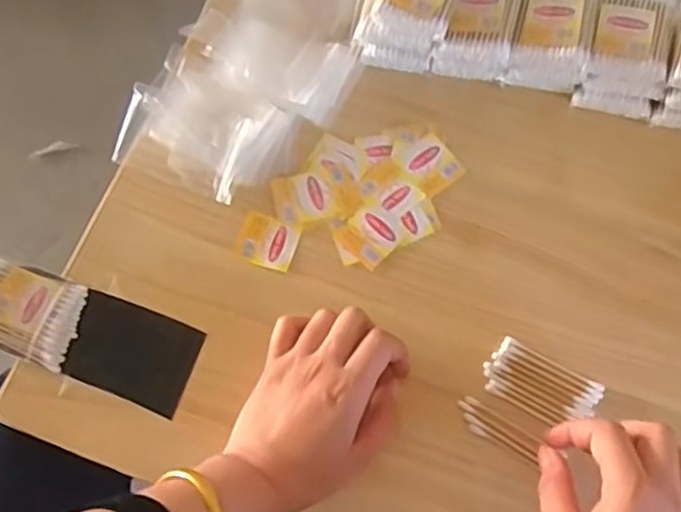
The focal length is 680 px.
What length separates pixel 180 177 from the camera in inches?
20.75

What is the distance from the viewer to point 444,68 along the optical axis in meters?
0.54

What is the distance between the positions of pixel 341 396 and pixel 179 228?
18.5 centimetres

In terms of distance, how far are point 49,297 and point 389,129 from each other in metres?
0.28

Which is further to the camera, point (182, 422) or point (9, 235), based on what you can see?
point (9, 235)

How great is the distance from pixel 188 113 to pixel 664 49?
358 millimetres

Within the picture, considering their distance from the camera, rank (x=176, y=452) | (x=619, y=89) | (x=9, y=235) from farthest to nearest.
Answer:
(x=9, y=235)
(x=619, y=89)
(x=176, y=452)

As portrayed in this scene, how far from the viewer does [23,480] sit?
47.9cm

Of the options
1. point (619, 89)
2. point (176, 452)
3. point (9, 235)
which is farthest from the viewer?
point (9, 235)

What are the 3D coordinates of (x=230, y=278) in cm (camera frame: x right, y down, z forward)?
(-8.0, 1.6, 50.1)

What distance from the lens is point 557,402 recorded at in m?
0.46

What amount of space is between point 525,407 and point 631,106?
0.24 metres

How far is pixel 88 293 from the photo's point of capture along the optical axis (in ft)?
1.64

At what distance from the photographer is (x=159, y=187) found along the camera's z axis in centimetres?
52.5

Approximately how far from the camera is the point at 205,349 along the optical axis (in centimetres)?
48.6

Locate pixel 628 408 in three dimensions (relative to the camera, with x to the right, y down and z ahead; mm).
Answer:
(194, 103, 458)

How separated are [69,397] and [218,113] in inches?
9.23

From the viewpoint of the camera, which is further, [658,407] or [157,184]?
[157,184]

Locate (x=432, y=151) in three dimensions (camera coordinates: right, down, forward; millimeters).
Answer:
(71, -80, 524)

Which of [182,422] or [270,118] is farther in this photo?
[270,118]

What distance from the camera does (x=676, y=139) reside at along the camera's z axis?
1.688 ft

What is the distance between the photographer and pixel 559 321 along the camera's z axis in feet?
1.54

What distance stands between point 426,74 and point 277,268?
197 mm
